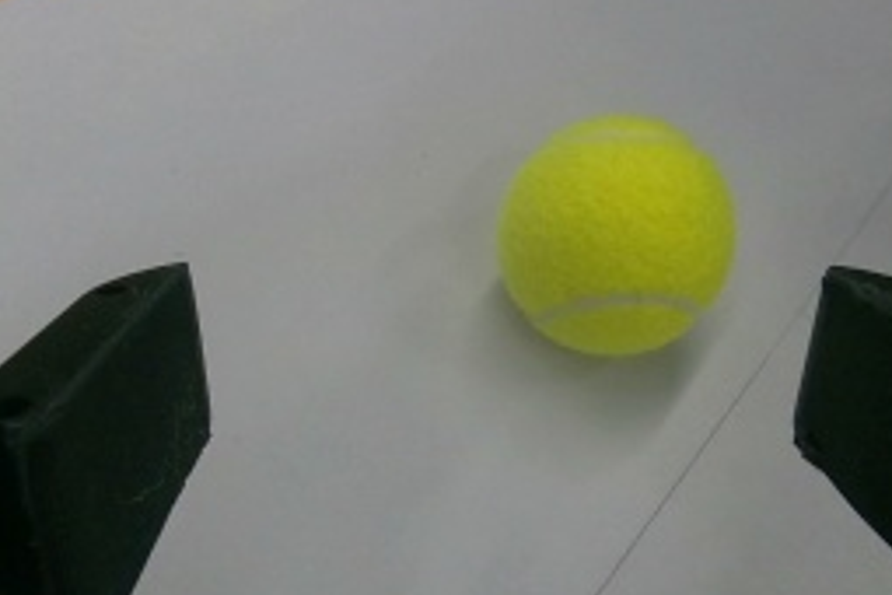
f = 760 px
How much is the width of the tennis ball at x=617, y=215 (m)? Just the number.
0.061
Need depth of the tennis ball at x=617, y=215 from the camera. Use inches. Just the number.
7.4
